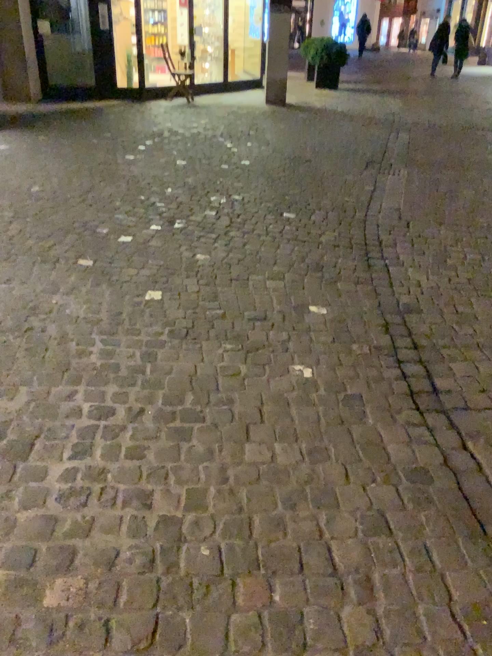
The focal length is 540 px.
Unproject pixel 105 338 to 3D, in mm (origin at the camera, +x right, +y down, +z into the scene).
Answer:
(-624, 78, 2416)

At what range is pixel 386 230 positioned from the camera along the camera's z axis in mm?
3994

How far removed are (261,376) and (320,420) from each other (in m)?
0.34

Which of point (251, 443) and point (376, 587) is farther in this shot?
point (251, 443)

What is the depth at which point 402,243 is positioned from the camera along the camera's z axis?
3.77m

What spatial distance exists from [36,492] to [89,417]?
0.36m

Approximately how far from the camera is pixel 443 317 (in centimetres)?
281

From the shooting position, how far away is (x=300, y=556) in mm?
1499

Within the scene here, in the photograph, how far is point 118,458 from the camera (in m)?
1.77

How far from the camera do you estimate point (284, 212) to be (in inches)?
166

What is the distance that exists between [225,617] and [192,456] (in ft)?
1.88

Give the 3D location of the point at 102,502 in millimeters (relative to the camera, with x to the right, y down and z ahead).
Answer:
(-424, 540, 1611)

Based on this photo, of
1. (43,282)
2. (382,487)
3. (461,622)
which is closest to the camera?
(461,622)

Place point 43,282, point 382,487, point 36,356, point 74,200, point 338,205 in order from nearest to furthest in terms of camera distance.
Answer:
point 382,487, point 36,356, point 43,282, point 74,200, point 338,205

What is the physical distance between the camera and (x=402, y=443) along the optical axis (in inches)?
76.3

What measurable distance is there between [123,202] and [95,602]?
3.30 metres

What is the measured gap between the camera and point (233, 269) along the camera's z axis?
322 centimetres

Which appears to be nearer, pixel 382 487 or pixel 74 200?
pixel 382 487

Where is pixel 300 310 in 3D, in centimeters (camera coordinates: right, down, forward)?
(28, -6, 281)

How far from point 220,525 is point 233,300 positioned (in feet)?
4.83

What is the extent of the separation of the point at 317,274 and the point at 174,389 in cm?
142

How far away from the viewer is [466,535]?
160 cm

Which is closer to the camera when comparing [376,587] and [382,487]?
[376,587]
